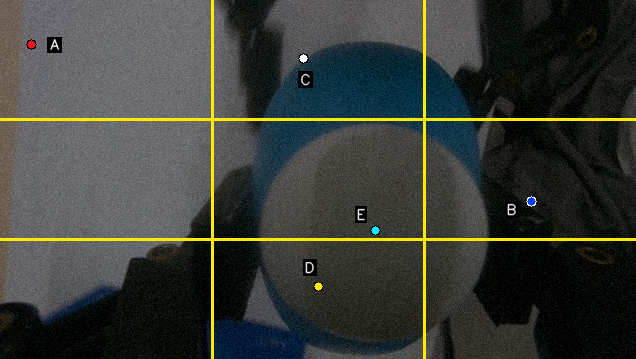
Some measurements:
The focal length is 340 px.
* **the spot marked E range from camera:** 65 millimeters
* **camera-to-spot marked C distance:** 340 millimeters
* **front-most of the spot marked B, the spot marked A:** the spot marked A
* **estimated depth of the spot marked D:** 68 millimeters
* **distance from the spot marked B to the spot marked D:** 445 millimeters
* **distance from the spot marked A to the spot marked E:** 460 millimeters
